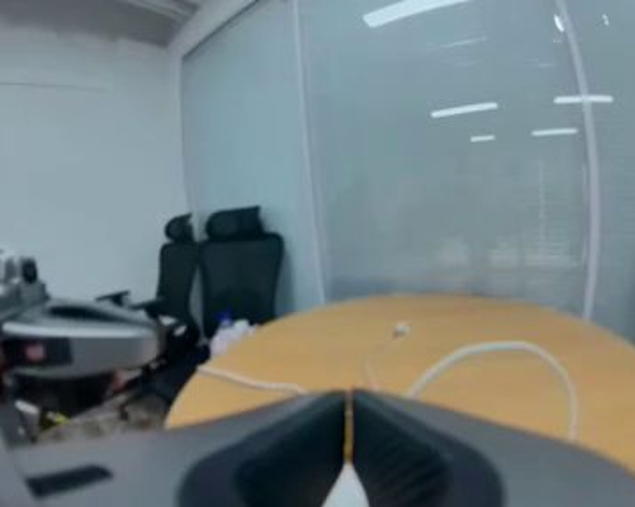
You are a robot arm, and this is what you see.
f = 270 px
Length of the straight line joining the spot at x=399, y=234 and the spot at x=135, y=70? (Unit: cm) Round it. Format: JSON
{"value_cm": 216}

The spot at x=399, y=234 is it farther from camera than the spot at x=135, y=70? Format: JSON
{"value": false}

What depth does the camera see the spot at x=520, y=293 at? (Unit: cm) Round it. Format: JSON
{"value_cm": 76}

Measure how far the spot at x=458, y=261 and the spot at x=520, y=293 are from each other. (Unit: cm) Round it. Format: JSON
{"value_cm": 25}

